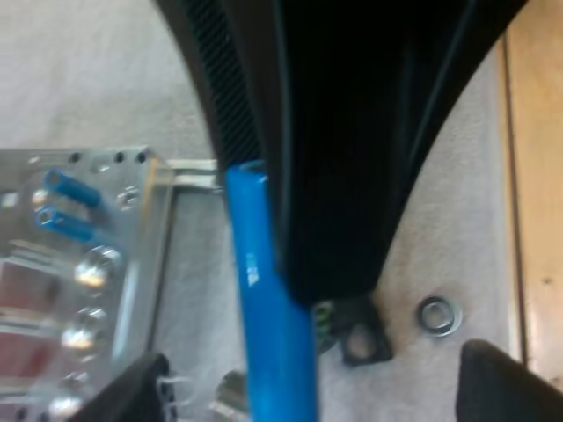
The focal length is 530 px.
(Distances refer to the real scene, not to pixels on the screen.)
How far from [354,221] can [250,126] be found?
2.9 cm

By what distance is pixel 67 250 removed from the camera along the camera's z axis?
0.46m

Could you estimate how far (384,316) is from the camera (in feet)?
1.37

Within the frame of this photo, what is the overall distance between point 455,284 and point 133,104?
362 millimetres

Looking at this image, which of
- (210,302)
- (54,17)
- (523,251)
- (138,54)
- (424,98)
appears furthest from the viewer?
(54,17)

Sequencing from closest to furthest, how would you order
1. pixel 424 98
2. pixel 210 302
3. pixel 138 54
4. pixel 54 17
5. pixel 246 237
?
pixel 424 98
pixel 246 237
pixel 210 302
pixel 138 54
pixel 54 17

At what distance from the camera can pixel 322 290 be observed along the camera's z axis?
0.11 m

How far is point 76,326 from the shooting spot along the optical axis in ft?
1.42

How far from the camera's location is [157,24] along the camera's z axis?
572 millimetres

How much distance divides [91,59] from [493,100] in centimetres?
41.6

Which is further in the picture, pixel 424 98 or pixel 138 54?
pixel 138 54

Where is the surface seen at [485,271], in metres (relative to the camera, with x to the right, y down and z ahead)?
(0.145, 0.038, 0.406)

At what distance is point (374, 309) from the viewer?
0.42 m

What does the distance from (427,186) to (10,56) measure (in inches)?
19.78

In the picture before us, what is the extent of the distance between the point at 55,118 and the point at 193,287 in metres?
0.26

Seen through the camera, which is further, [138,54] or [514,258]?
[138,54]

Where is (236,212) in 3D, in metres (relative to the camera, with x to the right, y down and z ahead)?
(-0.012, -0.002, 0.110)

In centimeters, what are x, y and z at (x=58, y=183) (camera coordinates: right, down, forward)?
(-18.2, -2.9, 41.8)

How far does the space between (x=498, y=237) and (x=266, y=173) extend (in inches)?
13.79

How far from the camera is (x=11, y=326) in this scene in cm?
42.0

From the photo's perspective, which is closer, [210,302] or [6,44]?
[210,302]

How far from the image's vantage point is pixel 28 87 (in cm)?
60.2

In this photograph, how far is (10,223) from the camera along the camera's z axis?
0.48 m
